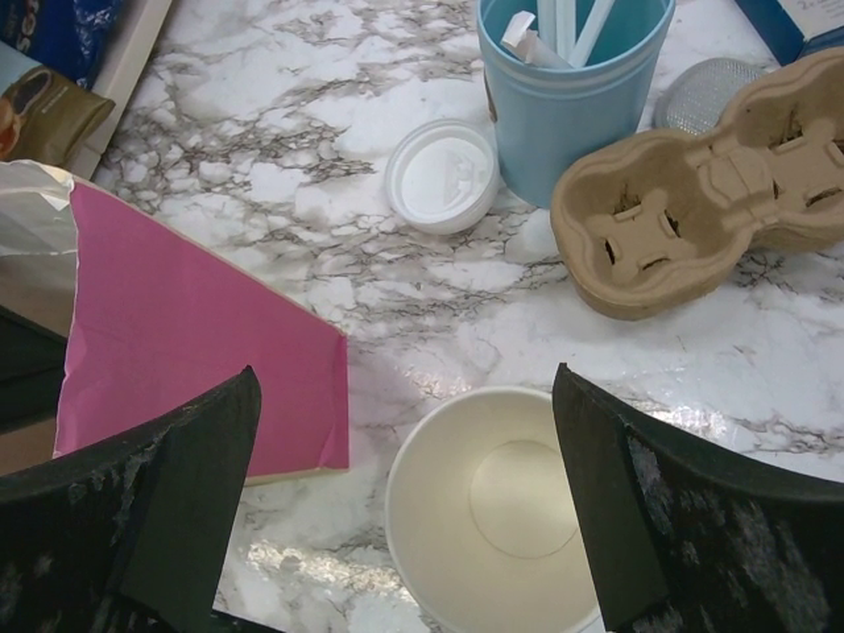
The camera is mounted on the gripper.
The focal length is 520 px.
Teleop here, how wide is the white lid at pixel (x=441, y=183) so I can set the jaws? ~3.5 inches
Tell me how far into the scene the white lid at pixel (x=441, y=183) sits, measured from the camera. ~16.5 inches
